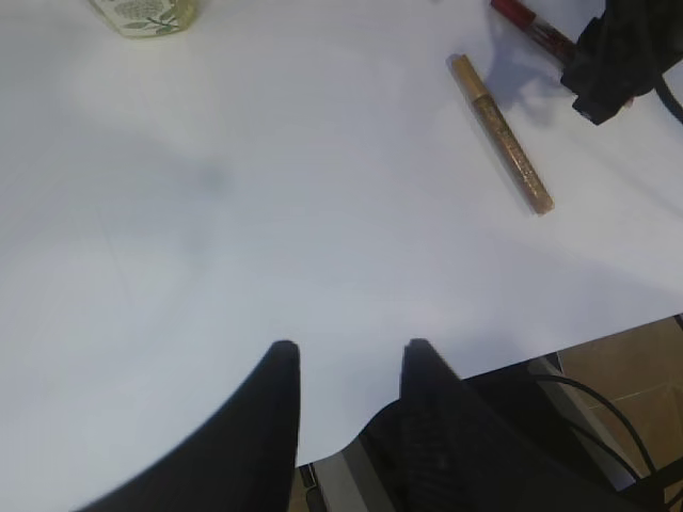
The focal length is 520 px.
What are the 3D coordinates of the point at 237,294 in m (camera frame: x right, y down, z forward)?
(-0.074, 0.039, 0.369)

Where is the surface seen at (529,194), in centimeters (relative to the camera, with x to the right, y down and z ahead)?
(13.7, -3.3, 38.5)

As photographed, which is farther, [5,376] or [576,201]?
[576,201]

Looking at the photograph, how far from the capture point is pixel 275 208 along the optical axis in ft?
1.219

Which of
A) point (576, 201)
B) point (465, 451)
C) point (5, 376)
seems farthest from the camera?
point (576, 201)

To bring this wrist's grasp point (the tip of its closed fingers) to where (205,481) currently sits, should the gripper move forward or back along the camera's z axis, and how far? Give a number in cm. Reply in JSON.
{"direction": "back", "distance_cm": 5.3}

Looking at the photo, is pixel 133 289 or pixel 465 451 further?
pixel 133 289

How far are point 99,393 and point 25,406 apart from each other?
49mm

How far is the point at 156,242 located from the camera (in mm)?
363

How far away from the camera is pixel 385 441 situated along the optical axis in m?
0.784

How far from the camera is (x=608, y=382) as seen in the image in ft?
3.709

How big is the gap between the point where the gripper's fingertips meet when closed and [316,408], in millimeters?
271

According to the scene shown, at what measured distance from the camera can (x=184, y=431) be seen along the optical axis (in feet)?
1.197

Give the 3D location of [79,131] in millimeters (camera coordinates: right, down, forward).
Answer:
(-178, -73, 358)

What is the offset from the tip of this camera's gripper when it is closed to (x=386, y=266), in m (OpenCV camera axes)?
(0.030, -0.012, 0.260)

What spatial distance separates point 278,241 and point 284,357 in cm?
26.8

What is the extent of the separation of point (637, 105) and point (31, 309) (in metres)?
0.458

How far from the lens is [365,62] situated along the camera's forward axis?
14.89 inches

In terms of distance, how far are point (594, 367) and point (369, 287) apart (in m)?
0.939

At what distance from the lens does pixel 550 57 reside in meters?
0.393

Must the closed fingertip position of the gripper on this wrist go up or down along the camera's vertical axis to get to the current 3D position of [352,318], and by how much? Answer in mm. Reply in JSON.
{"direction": "down", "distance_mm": 25}

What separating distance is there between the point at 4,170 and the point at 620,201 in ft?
1.436

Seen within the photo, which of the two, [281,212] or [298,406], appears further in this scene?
[281,212]

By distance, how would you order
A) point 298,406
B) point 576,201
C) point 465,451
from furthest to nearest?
point 576,201
point 298,406
point 465,451

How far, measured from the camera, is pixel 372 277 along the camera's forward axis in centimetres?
37.9

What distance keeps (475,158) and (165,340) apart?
25.6 cm

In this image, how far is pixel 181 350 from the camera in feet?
1.197
